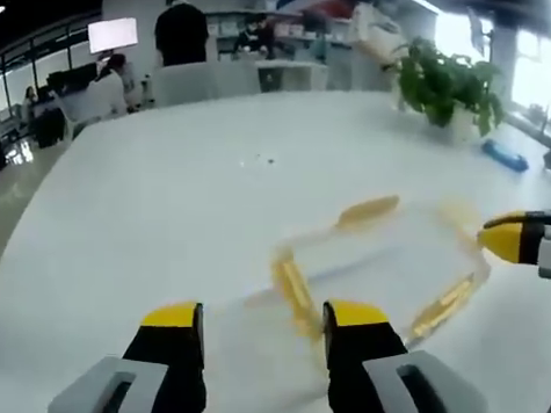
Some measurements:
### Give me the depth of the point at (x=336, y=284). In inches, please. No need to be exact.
9 inches

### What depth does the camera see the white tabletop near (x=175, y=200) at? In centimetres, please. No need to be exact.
34 centimetres

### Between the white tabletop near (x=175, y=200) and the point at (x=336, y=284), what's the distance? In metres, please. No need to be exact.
0.25 metres

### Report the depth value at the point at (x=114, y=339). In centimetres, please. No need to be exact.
17 centimetres

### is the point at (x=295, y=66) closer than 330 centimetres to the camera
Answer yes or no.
yes

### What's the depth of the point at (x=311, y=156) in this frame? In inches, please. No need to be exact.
18 inches

